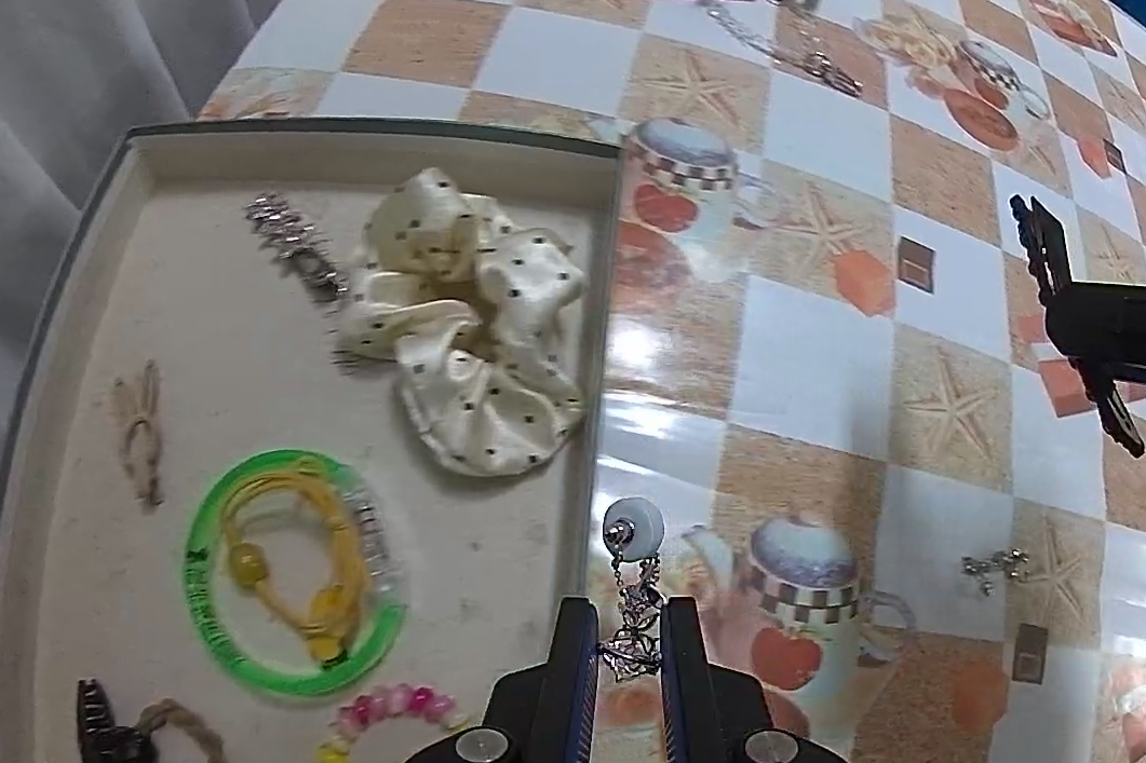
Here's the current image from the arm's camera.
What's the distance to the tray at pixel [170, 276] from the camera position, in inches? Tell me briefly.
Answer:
It's roughly 8 inches from the lens.
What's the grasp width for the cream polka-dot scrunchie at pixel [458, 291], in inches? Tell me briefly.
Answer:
Close to 3 inches.
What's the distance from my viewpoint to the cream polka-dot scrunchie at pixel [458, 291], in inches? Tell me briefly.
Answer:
I'd say 8 inches.
